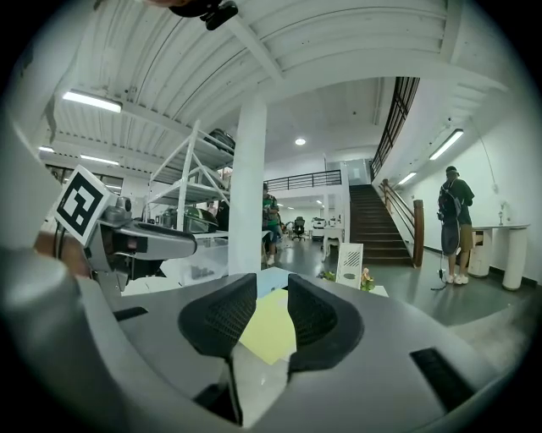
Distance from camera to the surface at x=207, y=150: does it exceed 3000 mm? no
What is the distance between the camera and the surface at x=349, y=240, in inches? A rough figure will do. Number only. 90
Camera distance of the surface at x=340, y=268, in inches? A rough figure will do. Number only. 19
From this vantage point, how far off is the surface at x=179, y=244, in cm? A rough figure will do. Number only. 14
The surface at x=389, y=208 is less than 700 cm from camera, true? yes
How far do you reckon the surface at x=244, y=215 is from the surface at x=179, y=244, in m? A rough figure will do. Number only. 1.00
